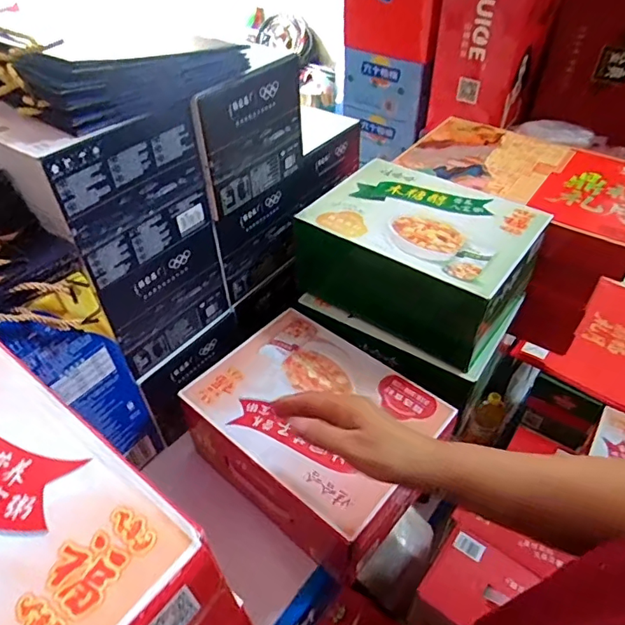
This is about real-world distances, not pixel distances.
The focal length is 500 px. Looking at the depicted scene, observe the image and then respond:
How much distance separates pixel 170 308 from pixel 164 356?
65 millimetres

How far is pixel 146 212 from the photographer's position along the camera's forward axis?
20.15 inches

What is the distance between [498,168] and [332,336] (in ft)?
1.40

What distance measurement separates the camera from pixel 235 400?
0.60m

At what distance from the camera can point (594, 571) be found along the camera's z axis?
29.2cm

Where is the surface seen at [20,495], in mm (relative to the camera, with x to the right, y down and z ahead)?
(-147, 92, 250)

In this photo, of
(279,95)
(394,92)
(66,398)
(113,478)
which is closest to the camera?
(113,478)

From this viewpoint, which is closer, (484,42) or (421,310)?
(421,310)

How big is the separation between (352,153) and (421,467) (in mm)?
551

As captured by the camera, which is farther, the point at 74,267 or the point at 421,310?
the point at 421,310

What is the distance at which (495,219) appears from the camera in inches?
25.22

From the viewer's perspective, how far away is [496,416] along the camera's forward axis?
1.34m

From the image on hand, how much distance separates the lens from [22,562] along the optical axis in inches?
8.91

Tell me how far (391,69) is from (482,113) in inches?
9.59

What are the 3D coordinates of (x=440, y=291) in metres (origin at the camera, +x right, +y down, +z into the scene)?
(0.145, -0.024, 0.569)

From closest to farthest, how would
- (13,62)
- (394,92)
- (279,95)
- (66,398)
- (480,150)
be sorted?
(13,62), (66,398), (279,95), (480,150), (394,92)

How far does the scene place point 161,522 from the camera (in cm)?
23.7

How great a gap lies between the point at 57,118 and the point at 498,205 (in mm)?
522

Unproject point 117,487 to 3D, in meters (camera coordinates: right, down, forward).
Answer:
(-0.099, 0.089, 0.251)

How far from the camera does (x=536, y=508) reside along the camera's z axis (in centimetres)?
38.4

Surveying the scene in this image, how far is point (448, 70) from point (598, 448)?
31.08 inches

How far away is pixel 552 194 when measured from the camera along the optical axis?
2.445 feet
